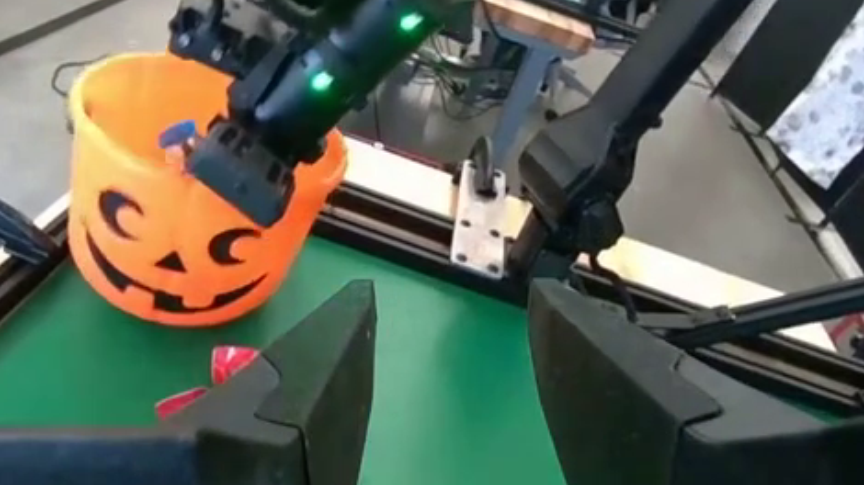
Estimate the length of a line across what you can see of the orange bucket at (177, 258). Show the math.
Actual span ≈ 14.7 cm
Edge pixels: (74, 141), (296, 255)
Span in the image = √((296 - 74)² + (255 - 141)²) = 250 px
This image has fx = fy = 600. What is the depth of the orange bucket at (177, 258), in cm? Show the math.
Depth = focal length · actual span / span in the image = 600 · 14.7 / 250 = 35.3 cm
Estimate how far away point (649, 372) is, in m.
0.07
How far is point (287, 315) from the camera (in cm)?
45.4
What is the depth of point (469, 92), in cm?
267.0
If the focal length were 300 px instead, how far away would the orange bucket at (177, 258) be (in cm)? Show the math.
Depth = focal length · actual span / span in the image = 300 · 14.7 / 250 = 17.6 cm
